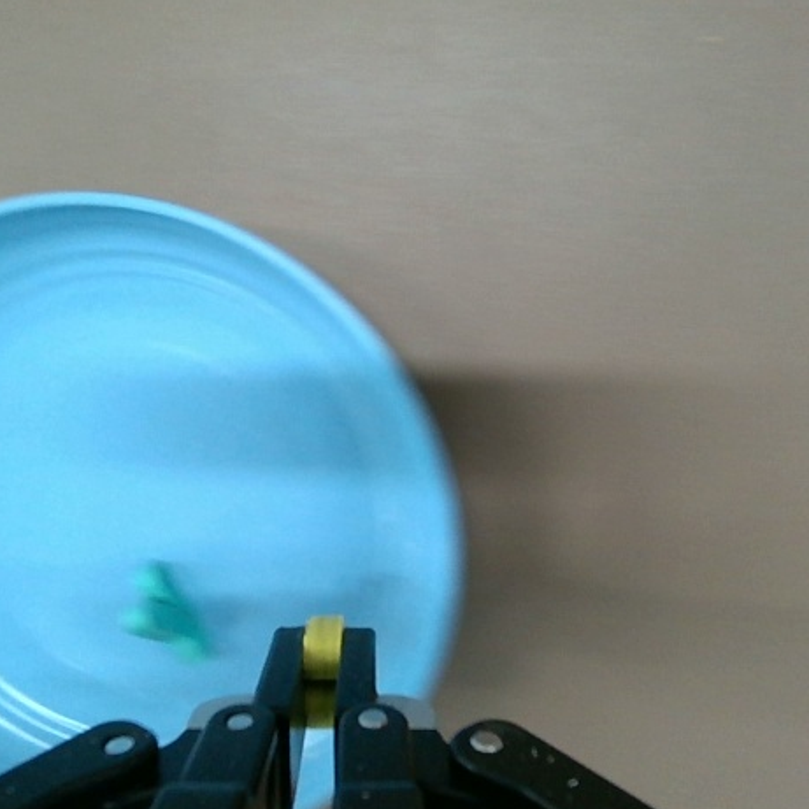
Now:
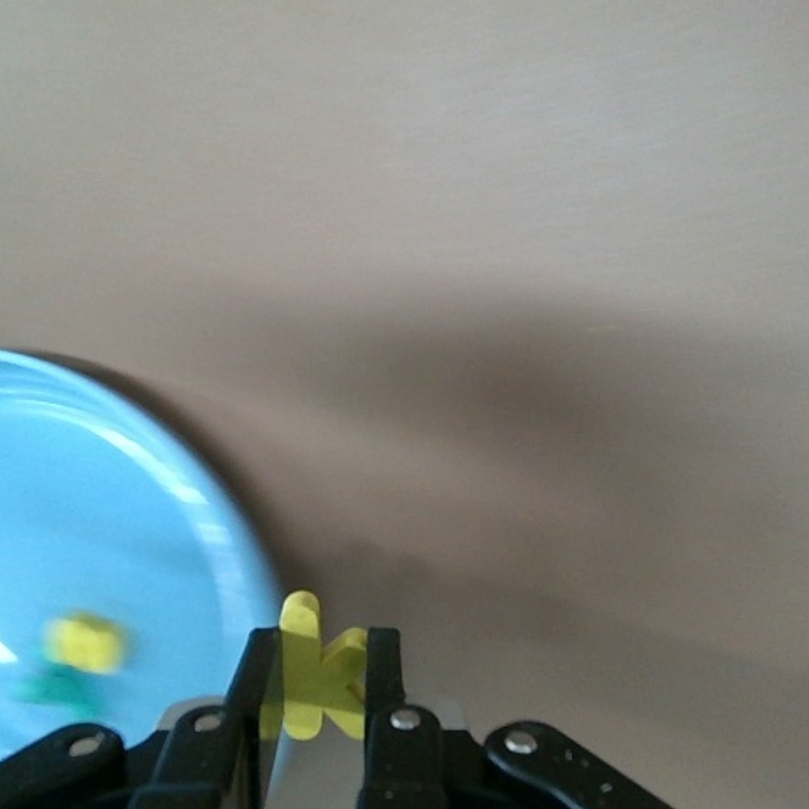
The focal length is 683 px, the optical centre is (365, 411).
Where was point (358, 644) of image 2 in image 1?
on the gripper
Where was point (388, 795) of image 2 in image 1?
on the gripper
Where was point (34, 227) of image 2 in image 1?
[57, 76]
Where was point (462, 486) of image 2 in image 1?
[597, 255]
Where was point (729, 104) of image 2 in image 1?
out of view
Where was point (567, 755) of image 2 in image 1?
on the gripper
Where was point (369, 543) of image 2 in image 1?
[504, 349]
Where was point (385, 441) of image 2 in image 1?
[504, 225]
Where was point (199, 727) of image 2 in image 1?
on the gripper
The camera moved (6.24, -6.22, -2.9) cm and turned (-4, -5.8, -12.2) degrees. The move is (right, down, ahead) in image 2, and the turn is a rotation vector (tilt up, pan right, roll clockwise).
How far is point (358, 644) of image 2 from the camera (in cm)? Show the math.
Match in image 1: it moves with the camera, so can't triangulate
Depth by eye ≈ 15.5 cm
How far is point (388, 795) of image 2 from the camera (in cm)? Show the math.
Match in image 1: it moves with the camera, so can't triangulate
Depth by eye ≈ 9.0 cm
